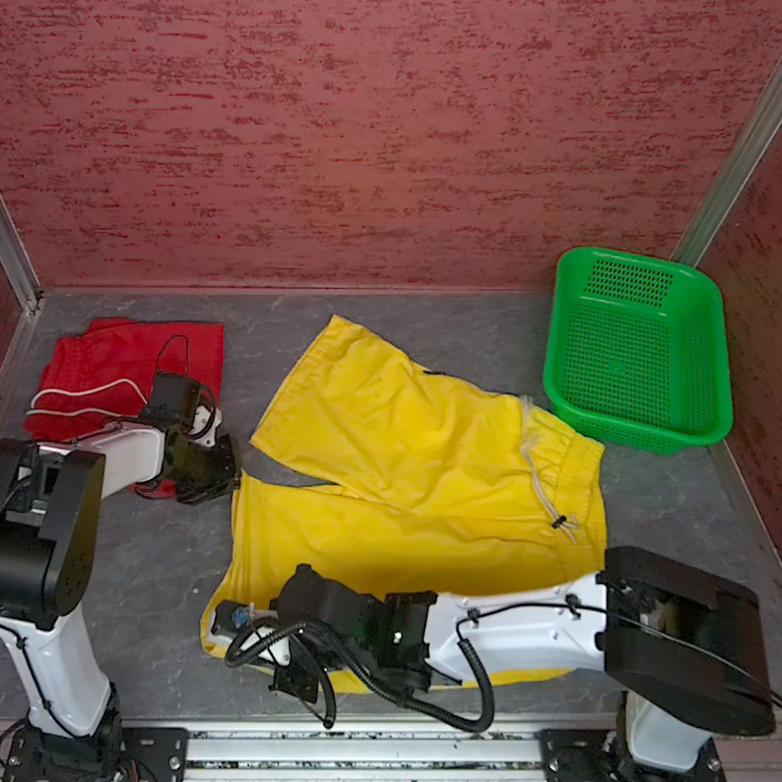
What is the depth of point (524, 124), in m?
1.00
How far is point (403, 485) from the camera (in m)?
0.97
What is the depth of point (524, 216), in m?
1.14
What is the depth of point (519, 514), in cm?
95.3
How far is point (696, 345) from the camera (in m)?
1.11
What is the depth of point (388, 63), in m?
0.93
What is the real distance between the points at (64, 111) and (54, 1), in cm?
15.9
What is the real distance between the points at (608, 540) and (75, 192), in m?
0.98
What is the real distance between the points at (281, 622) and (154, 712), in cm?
28.1
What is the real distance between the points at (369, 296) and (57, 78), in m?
0.63
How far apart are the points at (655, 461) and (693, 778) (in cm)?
48.3
